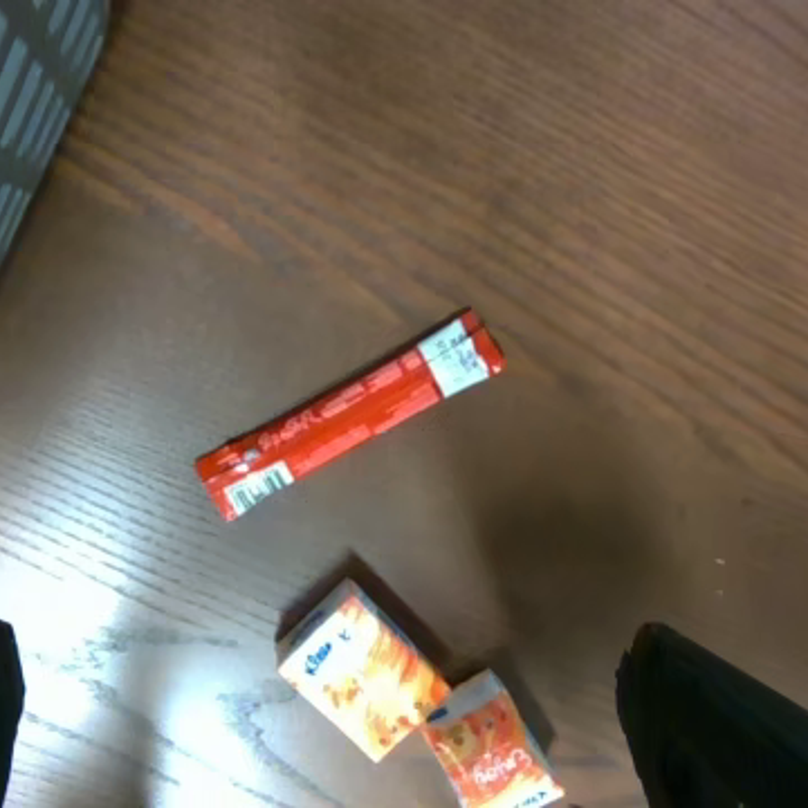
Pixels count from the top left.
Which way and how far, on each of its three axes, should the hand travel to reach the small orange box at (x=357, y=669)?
0.8 inches to the right; 7.9 inches down; 7.6 inches forward
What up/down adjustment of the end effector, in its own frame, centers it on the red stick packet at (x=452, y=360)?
2.6 inches down
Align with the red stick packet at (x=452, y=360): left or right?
Right
